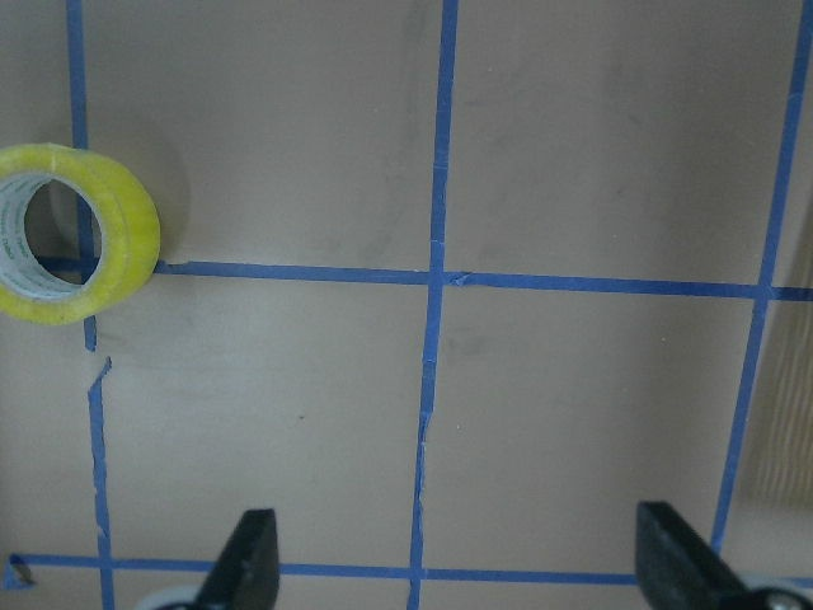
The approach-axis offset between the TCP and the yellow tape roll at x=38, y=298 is 22.1 cm.
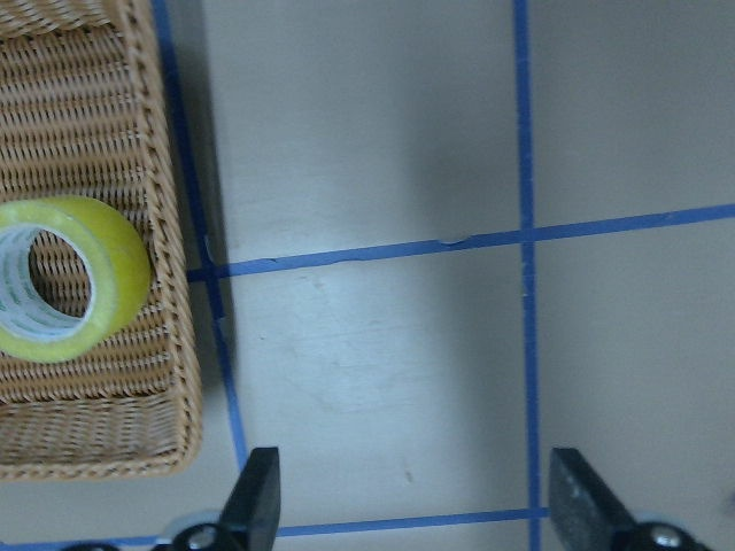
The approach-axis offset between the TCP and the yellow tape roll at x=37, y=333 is 22.1 cm.
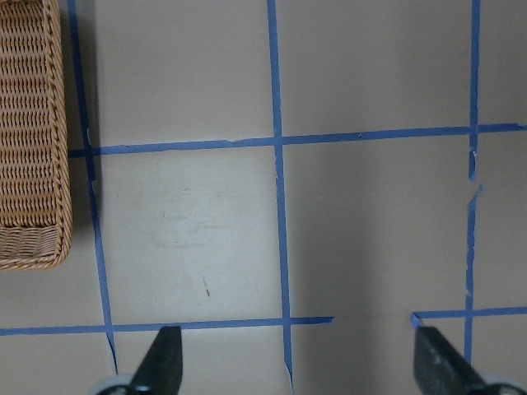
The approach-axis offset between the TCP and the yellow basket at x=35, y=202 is 32.1 cm.
